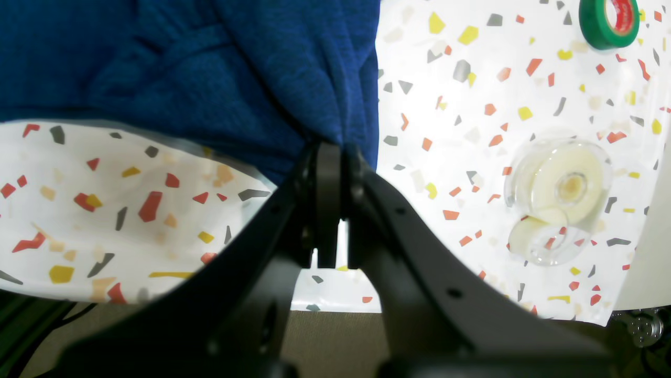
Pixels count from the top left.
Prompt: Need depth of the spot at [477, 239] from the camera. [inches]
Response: 9.1 inches.

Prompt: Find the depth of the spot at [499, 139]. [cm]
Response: 21.7 centimetres.

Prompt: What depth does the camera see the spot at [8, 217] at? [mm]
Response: 163 millimetres.

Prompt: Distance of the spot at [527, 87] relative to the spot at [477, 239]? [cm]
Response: 12.0 centimetres.

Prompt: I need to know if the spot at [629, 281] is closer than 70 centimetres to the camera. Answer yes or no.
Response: Yes.

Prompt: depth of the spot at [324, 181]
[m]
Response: 0.092 metres.

